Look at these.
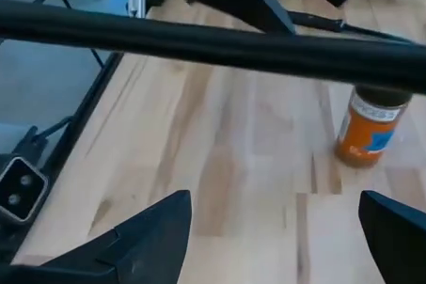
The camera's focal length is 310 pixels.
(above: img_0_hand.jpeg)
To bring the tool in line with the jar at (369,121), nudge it right.
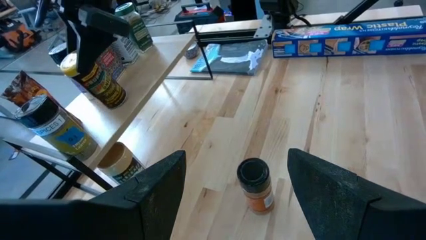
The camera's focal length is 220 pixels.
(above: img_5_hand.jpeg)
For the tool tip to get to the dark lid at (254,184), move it 4.3 centimetres to the right, 12.0 centimetres down and 14.3 centimetres forward.
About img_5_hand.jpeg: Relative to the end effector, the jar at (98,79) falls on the left.
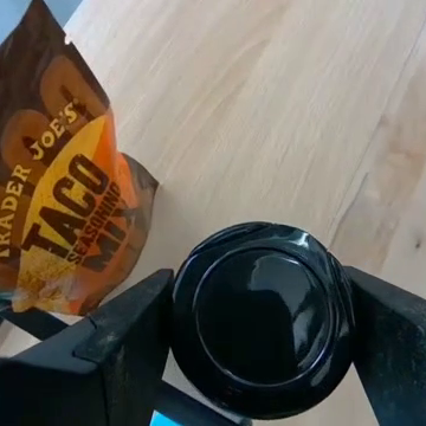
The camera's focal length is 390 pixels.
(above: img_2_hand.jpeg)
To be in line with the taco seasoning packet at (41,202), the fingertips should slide 6.2 centimetres to the left.
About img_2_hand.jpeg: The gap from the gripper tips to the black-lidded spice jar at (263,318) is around 2.2 centimetres.
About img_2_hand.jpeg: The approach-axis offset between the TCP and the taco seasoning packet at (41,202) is 1.1 centimetres.
